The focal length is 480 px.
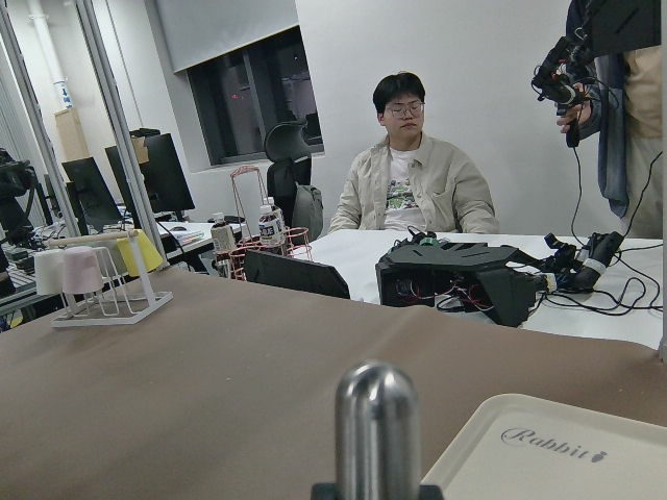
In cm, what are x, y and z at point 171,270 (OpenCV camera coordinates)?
(-43.7, 5.9, 129.0)

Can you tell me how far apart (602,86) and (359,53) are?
1768 millimetres

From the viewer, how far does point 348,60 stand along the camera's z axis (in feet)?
9.55

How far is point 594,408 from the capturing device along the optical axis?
470 millimetres

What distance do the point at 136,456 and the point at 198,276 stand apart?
678 millimetres

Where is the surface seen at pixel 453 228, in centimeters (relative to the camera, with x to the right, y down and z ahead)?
(46.9, -7.8, 189.9)

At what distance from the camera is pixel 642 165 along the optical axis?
1.34m

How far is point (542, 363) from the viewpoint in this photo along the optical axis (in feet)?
1.84

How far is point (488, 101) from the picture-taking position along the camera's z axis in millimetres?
2454

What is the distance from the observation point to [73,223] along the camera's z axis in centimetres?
176.6

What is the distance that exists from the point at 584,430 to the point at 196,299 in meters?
0.79

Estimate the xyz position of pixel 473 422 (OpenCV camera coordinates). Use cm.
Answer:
(13.7, 17.1, 47.4)

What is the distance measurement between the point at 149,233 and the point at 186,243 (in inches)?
31.28

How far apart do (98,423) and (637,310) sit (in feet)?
2.85

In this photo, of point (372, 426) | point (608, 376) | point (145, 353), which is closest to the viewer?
point (372, 426)

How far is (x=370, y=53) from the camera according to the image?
2800 mm

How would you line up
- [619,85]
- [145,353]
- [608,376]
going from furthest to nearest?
[619,85]
[145,353]
[608,376]

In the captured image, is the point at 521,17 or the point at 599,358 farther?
the point at 521,17

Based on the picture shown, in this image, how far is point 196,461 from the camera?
512mm

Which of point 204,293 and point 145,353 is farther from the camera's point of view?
point 204,293

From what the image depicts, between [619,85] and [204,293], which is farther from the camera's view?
[619,85]

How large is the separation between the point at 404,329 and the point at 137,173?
33.95 inches

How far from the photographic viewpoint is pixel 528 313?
0.90 m
